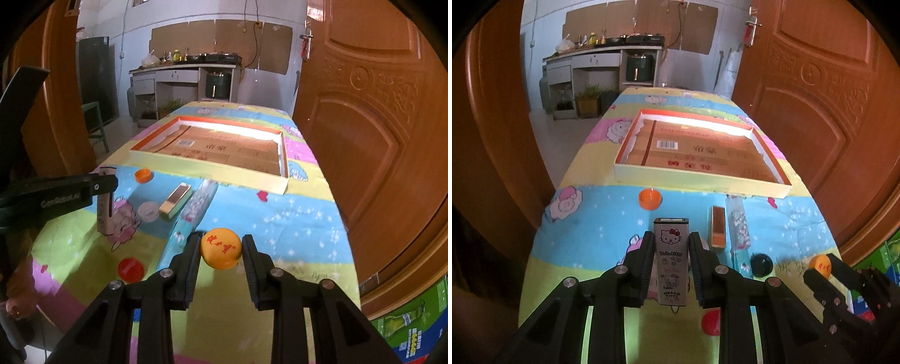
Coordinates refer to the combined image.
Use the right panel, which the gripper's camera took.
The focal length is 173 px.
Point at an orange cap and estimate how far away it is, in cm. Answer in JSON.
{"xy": [650, 199], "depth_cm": 22.8}
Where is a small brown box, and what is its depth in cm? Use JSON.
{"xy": [718, 229], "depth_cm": 20.0}
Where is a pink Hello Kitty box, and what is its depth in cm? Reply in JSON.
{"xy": [671, 260], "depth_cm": 11.9}
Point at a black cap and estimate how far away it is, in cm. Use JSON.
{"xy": [761, 264], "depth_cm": 17.6}
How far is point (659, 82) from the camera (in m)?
1.712
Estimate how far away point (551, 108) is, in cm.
144.4
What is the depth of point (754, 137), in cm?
40.1
